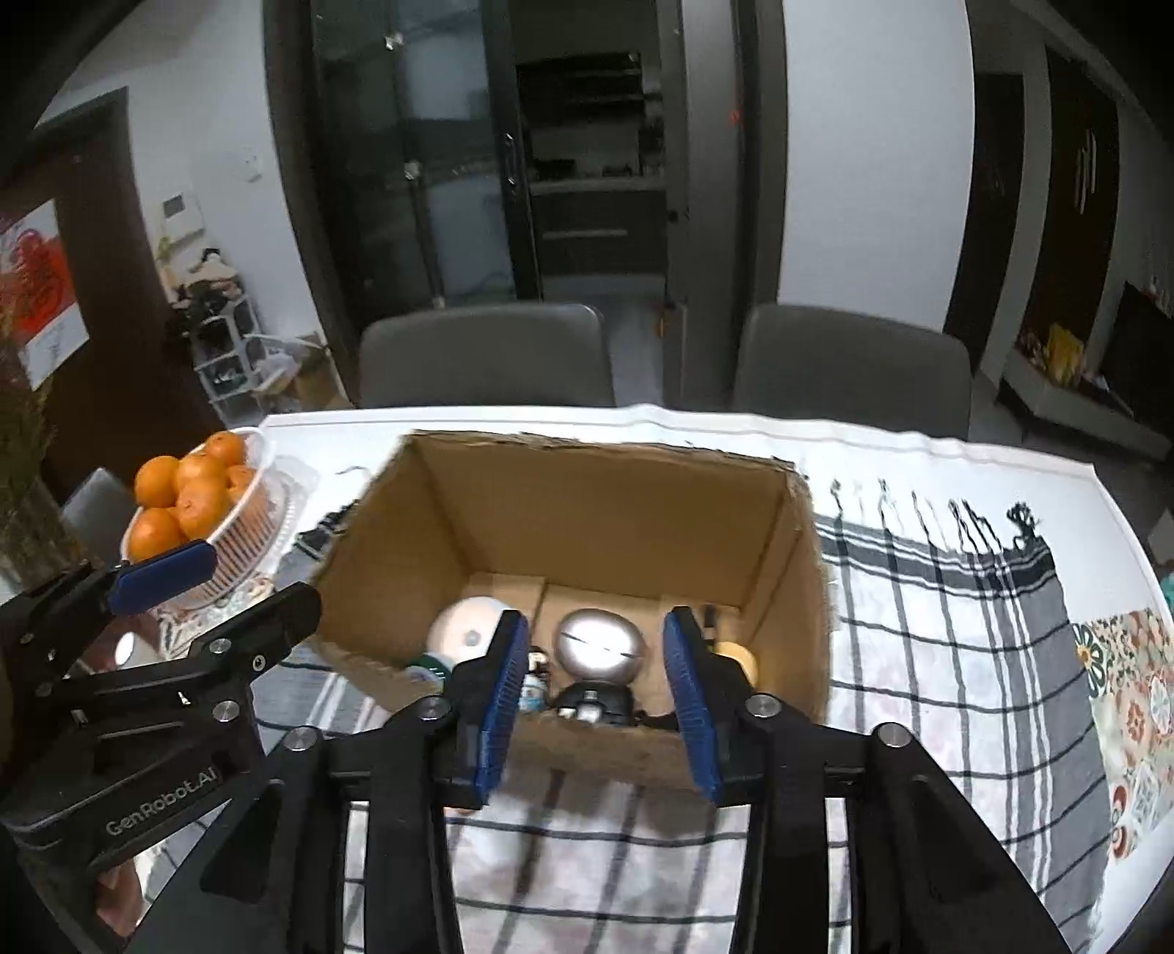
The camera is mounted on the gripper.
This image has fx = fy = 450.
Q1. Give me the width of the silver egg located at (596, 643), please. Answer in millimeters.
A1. approximately 61 mm

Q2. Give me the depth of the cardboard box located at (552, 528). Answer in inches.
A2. approximately 11.7 in

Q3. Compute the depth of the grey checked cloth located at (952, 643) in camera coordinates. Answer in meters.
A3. approximately 0.279 m

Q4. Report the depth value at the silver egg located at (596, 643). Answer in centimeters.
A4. approximately 28.8 cm

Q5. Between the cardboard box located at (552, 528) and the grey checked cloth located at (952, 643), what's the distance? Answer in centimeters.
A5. approximately 34.5 cm

